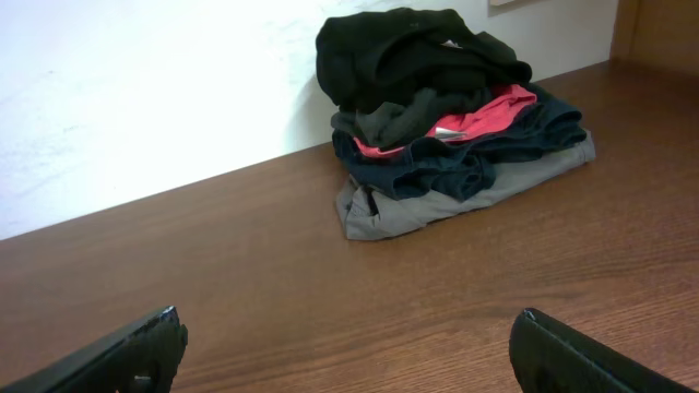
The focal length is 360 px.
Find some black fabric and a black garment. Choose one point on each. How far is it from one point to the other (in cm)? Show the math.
Black fabric: at (387, 129), depth ≈ 37.2 cm
Black garment: at (394, 52), depth ≈ 38.5 cm
Gap in the image plane ≈ 8.7 cm
Depth gap = 38.5 - 37.2 = 1.3 cm
Straight-line distance = √(gap in the image plane² + depth gap²) = √(8.7² + 1.3²) = 8.8 cm
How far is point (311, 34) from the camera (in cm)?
53.5
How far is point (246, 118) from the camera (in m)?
0.58
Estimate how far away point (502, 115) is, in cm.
39.2
